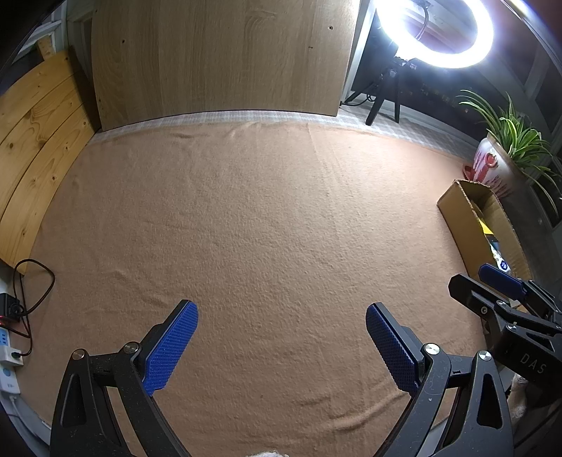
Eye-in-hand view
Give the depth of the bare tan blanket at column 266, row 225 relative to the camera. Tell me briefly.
Looks like 0.249m.

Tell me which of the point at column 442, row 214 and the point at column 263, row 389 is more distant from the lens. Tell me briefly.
I'd go with the point at column 442, row 214.

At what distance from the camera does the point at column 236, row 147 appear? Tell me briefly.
That's 0.314m.

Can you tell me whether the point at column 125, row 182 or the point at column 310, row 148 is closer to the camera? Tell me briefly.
It's the point at column 125, row 182.

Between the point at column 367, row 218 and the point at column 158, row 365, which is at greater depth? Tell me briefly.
I think the point at column 367, row 218.

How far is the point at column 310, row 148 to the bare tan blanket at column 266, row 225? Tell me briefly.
I'd say 0.172m.

